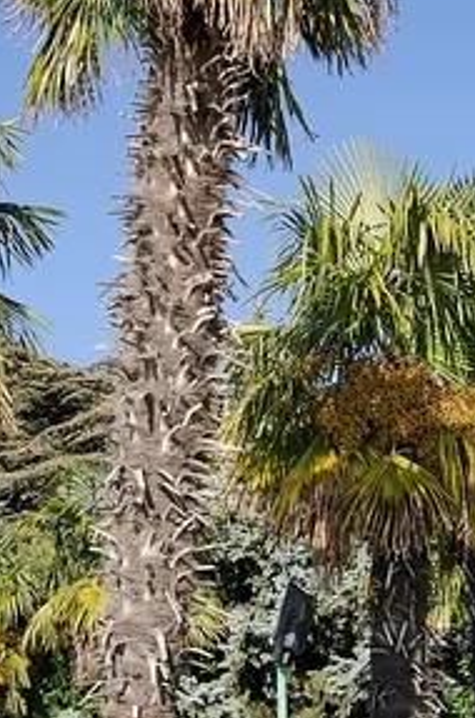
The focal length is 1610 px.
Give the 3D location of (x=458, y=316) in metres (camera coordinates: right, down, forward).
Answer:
(1.59, -0.31, 11.76)

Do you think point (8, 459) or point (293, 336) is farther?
point (8, 459)

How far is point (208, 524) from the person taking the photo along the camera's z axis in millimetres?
6294

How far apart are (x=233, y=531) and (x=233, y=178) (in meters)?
14.3

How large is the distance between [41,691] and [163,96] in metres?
16.4

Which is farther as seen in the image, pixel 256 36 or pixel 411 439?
pixel 411 439

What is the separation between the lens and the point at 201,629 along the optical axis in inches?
745

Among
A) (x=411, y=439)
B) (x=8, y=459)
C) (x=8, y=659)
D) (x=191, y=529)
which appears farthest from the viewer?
(x=8, y=459)

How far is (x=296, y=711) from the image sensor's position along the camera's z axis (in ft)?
68.3

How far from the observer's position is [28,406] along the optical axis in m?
33.7

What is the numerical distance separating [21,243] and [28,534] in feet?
35.9

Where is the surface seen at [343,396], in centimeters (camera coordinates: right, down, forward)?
(75, 27, 1154)

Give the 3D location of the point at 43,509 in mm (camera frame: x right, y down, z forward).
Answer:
(-2690, 2084, 22302)

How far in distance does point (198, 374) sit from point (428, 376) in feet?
17.6

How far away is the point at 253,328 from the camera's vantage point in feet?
39.3

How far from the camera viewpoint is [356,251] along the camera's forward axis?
11745mm

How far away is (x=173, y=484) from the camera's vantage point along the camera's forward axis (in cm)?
624

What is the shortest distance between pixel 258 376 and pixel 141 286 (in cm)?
538

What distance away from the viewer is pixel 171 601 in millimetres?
6136

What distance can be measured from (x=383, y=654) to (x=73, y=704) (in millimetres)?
11388

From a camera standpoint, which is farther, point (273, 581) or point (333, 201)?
point (273, 581)

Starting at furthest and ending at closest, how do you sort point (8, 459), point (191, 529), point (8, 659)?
point (8, 459)
point (8, 659)
point (191, 529)

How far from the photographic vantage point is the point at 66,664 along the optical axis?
2215cm
